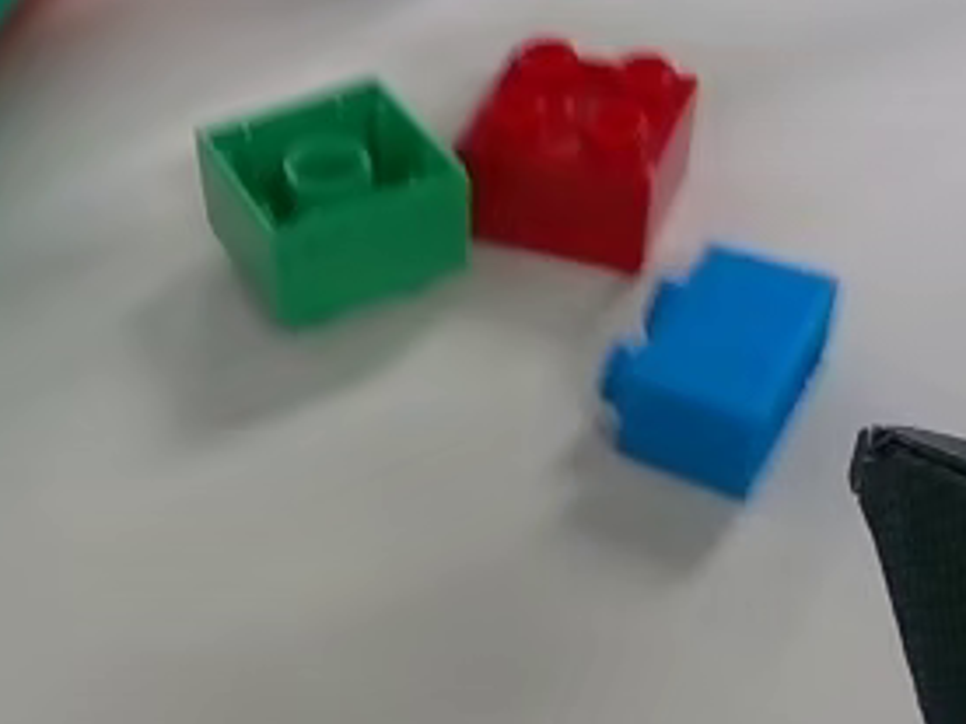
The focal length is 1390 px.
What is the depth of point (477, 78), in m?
0.254
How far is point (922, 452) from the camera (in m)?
0.097
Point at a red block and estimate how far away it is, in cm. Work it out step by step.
Location: (572, 148)
Endpoints: (470, 126), (682, 173)
Apparent size = √((682 - 470)² + (173 - 126)²) = 217 px
True size ≈ 3.4 cm
Distance from the camera = focal length × true size / apparent size = 1390 × 3.4 / 217 = 21.8 cm
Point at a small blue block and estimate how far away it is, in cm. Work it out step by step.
Location: (705, 389)
Endpoints: (650, 326), (797, 400)
Apparent size = √((797 - 650)² + (400 - 326)²) = 165 px
True size ≈ 2.2 cm
Distance from the camera = focal length × true size / apparent size = 1390 × 2.2 / 165 = 18.5 cm
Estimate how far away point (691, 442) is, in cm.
18.1
